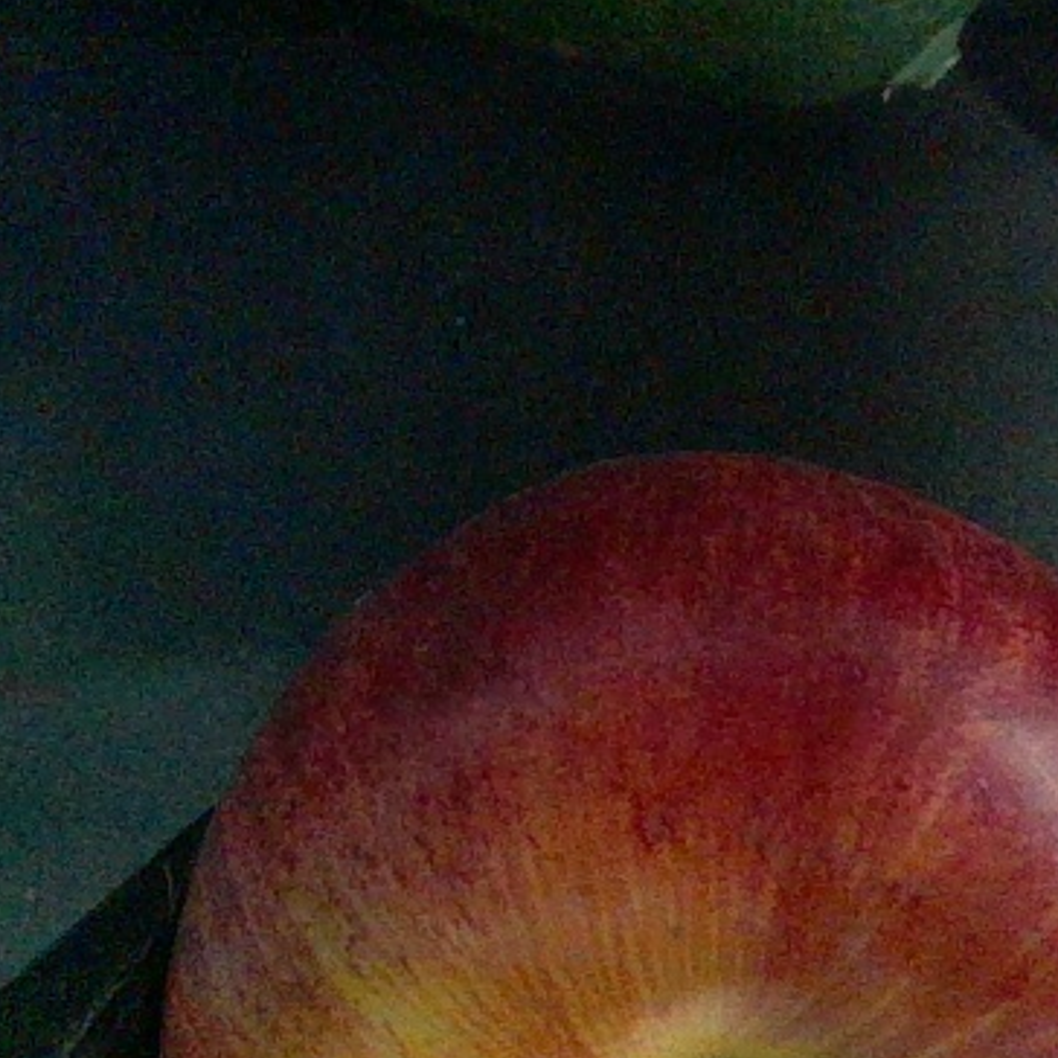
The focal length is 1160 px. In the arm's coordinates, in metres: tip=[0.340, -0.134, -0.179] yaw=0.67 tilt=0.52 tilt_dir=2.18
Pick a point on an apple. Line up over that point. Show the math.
Apple: pixel (736, 870)
Where the gripper would land: (684, 854)
Gap right in the image ≈ -0.002 m
Gap up in the image ≈ 0.008 m
Image right, in the arm's axes = (cos(yaw), sin(yaw)) = (cos(0.67), sin(0.67)) = (0.784, 0.621)
Image up, in the arm's axes = (-sin(yaw), cos(yaw)) = (-0.621, 0.784)
Move = gap right × image right + gap up × image up = -0.002 × (0.784, 0.621) + 0.008 × (-0.621, 0.784) = (-0.007, 0.005) m
Target = tip + move = (0.340, -0.134) + (-0.007, 0.005) = (0.333, -0.129) m
Length of the move = √((-0.007)² + 0.005²) = 0.009 m
Lined up to begin with (within 0.02 m)? 0.009 < 0.02, so yes
